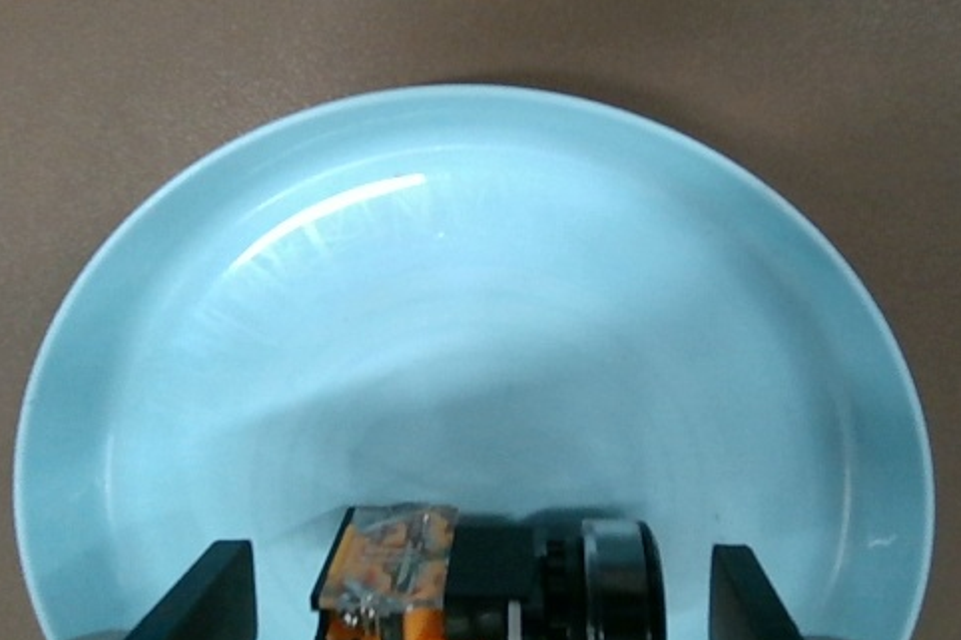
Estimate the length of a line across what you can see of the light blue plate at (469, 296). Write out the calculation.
Physical size ≈ 17.5 cm
Edges: (20, 424), (922, 424)
Apparent size = 922 − 20 = 902 px
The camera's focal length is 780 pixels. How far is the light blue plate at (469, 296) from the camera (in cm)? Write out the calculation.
Distance = focal length × physical size / apparent size = 780 × 17.5 / 902 = 15.1 cm
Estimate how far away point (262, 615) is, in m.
0.176
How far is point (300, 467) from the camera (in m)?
0.167
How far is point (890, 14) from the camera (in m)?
0.148
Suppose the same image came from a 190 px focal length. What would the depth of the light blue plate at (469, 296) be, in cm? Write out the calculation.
Distance = focal length × physical size / apparent size = 190 × 17.5 / 902 = 3.7 cm
